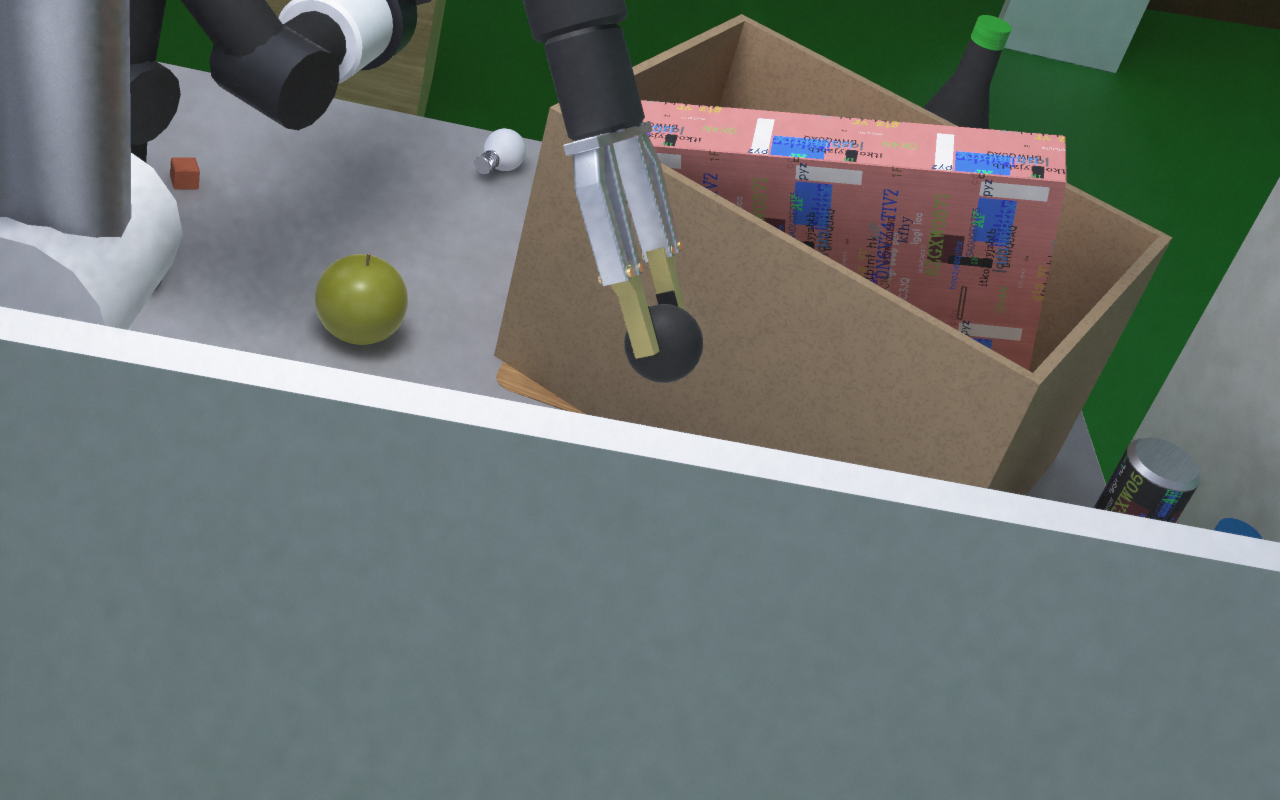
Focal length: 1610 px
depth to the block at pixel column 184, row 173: 130 cm
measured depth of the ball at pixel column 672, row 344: 85 cm
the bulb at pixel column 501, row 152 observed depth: 142 cm
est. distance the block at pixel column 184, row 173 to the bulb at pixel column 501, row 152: 27 cm
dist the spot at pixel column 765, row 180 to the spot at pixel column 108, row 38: 46 cm
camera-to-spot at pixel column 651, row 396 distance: 116 cm
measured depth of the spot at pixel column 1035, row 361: 127 cm
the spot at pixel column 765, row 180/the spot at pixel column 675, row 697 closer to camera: the spot at pixel column 675, row 697
